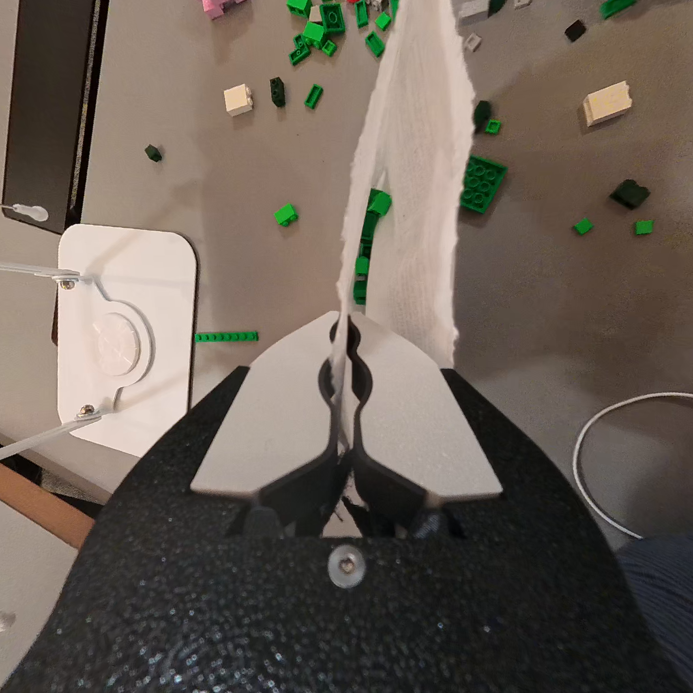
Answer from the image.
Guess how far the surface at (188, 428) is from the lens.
7.7 cm
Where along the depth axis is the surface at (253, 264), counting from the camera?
28.2 cm
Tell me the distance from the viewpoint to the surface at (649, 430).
21.9 cm
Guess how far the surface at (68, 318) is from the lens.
33.9 cm
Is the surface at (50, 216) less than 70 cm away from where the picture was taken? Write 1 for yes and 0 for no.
1
